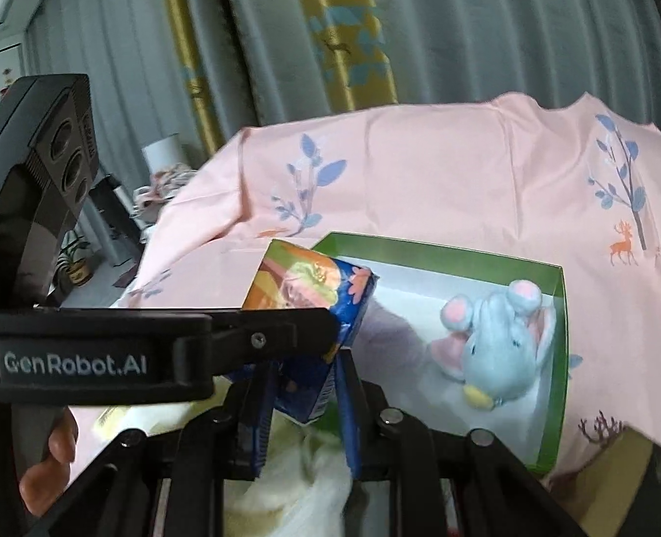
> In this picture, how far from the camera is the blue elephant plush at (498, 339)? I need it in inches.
7.2in
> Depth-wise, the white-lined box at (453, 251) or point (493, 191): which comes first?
the white-lined box at (453, 251)
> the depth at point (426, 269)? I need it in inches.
12.5in
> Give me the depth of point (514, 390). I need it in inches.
7.0in
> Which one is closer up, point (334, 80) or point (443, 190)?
point (443, 190)
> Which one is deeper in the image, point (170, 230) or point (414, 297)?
point (170, 230)
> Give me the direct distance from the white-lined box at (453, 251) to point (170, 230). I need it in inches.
23.0in
